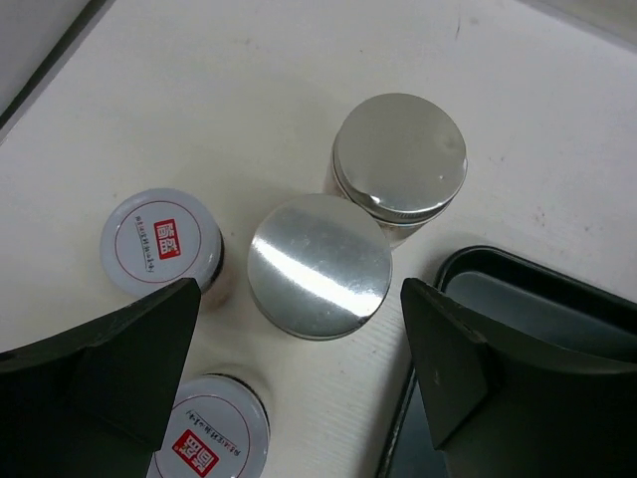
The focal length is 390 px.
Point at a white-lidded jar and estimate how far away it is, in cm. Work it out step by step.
Position in the image: (162, 238)
Edge pixels: (102, 238), (224, 248)
Size in pixels = √((224 - 102)² + (248 - 238)²) = 122 px
True size ≈ 6.3 cm
Depth = focal length × true size / size in pixels = 390 × 6.3 / 122 = 20.1 cm
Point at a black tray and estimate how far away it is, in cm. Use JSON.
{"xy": [553, 308], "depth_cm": 30.9}
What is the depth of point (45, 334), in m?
0.278
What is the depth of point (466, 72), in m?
0.358
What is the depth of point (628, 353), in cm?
30.5
